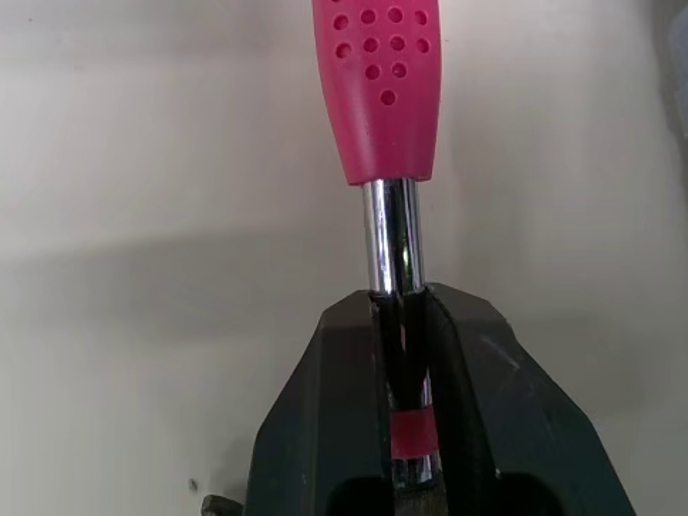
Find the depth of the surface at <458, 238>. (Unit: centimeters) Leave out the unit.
12.4
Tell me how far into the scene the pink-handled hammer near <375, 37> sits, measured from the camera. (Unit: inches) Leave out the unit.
3.7
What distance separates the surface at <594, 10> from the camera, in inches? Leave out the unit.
5.7
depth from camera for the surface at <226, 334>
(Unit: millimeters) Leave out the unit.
114
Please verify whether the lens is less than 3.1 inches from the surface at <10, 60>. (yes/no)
No
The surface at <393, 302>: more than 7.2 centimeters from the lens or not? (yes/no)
Yes
